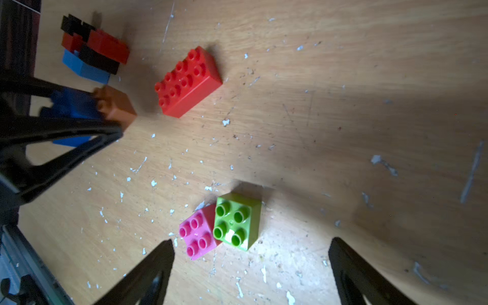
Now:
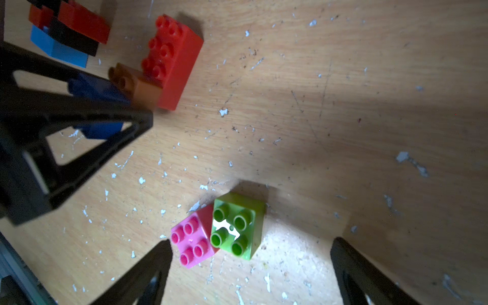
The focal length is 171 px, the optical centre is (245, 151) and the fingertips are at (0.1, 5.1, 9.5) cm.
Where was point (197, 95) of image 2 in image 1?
[204, 107]
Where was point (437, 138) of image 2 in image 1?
[403, 143]
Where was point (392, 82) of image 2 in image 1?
[365, 97]
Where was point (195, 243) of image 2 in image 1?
[200, 236]
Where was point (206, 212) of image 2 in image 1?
[209, 209]
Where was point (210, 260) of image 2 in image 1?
[213, 255]
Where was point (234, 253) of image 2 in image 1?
[233, 244]
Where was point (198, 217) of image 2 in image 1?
[203, 213]
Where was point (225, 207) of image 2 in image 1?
[226, 204]
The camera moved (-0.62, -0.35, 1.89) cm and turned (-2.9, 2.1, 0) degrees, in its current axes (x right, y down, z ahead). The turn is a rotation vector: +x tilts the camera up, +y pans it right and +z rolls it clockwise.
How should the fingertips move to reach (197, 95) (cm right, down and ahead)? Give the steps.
Same point in image 1: (204, 107)
Lens distortion: small
With the camera's turn undone = (204, 107) rotated by (2.9, -2.1, 0) degrees = (197, 97)
Shift in y = 97 - 95 = 2 px, too small to triangulate
Depth by eye ≈ 14.8 cm
Right of the camera ≈ -4.2 cm
Down from the camera ≈ -4.5 cm
From the fingertips = (right, down, depth) - fingertips = (-4.2, -4.5, 14.8) - (0.1, 5.1, 9.5) = (-4.3, -9.6, 5.3) cm
Between the fingers? no
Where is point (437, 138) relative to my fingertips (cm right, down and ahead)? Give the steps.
Same point in image 1: (403, 143)
Lens distortion: small
With the camera's turn undone = (403, 143) rotated by (2.9, -2.1, 0) degrees = (392, 135)
Shift in x = 392 - 437 = -45 px
Pixels from centre = 392 - 245 = 147 px
Depth = (focal length * move right - pixels from centre * move ahead) / shift = (171 * (-0.62) - 147 * 1.89) / (-45) = (-106.02 - 277.83) / (-45) = -383.85 / (-45) = 8.5 cm
Right of the camera = (x - centre x) * depth / focal length = (437 - 245) * 8.5 / 171 = 9.5 cm
Down from the camera = (y - centre y) * depth / focal length = (138 - 151) * 8.5 / 171 = -0.6 cm
From the fingertips = (right, down, depth) - fingertips = (9.5, -0.6, 8.5) - (0.1, 5.1, 9.5) = (9.4, -5.7, -1.0) cm
Between the fingers? no
